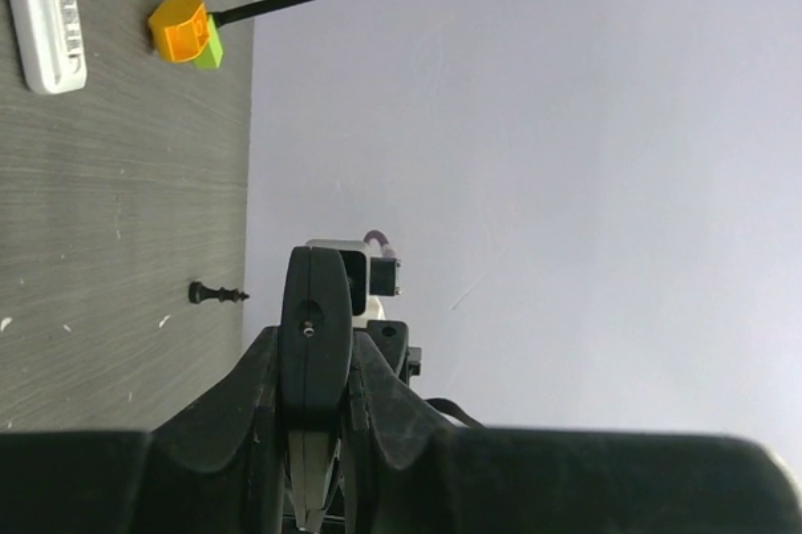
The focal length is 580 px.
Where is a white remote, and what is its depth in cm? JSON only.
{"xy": [45, 73], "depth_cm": 33.5}
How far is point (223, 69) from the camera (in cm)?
69.5
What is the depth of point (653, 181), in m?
0.785
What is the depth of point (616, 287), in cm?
80.9
